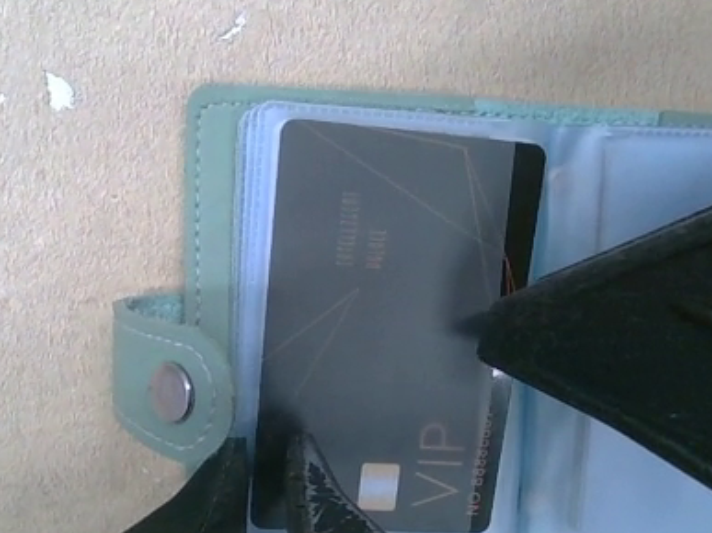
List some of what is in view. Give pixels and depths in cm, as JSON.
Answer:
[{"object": "card", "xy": [381, 307], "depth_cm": 14.9}, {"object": "holder", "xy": [630, 179], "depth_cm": 15.9}]

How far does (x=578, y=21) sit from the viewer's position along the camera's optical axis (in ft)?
0.528

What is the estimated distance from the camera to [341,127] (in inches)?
5.81

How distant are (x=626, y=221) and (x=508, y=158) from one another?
1.18 inches

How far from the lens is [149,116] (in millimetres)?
143

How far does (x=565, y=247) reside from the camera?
0.157 metres

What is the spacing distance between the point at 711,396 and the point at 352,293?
0.068 m

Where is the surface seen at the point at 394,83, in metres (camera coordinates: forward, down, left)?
(0.153, -0.038, -0.008)

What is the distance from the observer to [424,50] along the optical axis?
6.07 inches

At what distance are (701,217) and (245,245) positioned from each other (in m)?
0.082

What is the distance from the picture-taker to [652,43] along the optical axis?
0.165m

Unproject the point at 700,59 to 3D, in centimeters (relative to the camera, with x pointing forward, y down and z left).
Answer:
(16.8, -4.5, -7.6)

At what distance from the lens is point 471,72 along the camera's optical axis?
15.7 cm

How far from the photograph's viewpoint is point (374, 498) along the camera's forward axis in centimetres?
15.2

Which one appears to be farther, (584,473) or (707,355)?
(584,473)

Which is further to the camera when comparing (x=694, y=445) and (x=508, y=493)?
(x=508, y=493)

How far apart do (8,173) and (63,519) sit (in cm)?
7.3

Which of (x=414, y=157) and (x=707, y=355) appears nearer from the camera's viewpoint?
(x=707, y=355)
